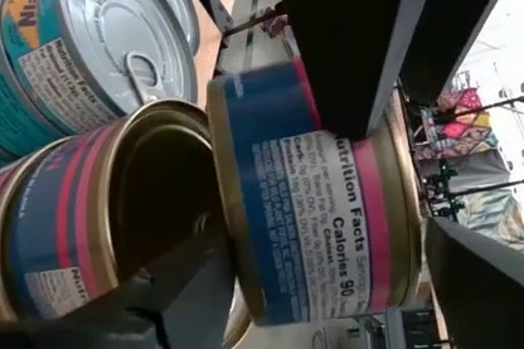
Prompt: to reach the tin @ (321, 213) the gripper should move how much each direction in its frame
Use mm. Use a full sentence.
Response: To land the fingertips on the tin @ (321, 213), translate the gripper 2 mm left, 14 mm up and 11 mm back.

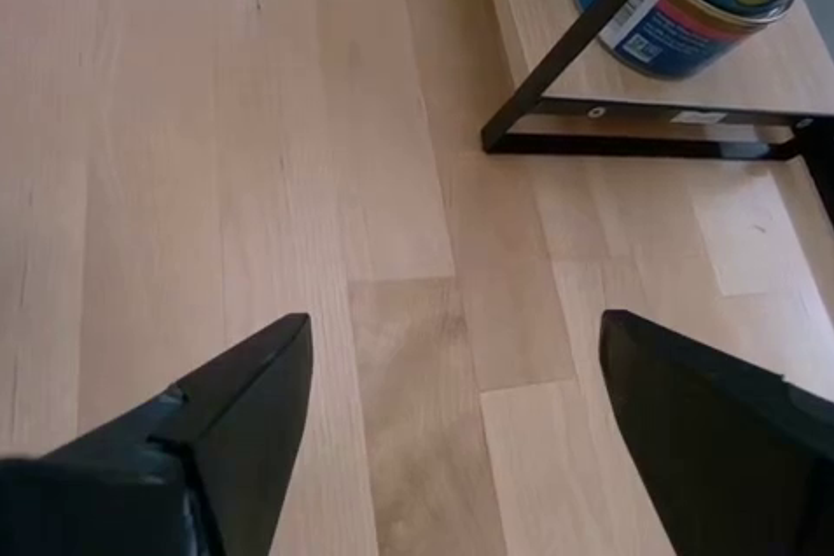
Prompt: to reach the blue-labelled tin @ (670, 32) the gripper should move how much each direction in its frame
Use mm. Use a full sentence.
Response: To land the fingertips on the blue-labelled tin @ (670, 32), translate the gripper 99 mm right, 54 mm up and 151 mm forward.

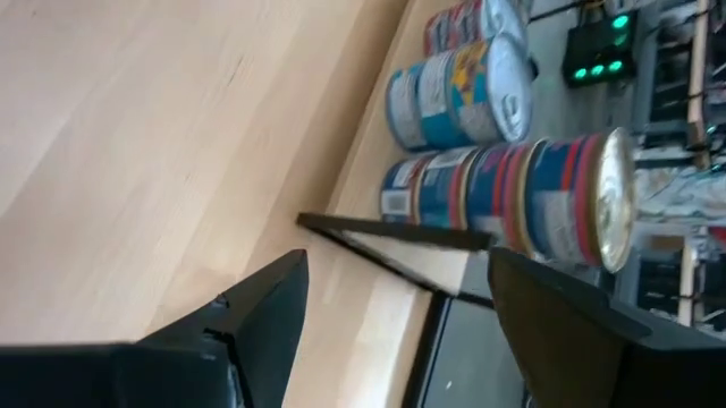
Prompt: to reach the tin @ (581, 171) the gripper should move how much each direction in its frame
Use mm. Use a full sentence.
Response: To land the fingertips on the tin @ (581, 171), translate the gripper 111 mm right, 0 mm up and 103 mm forward.

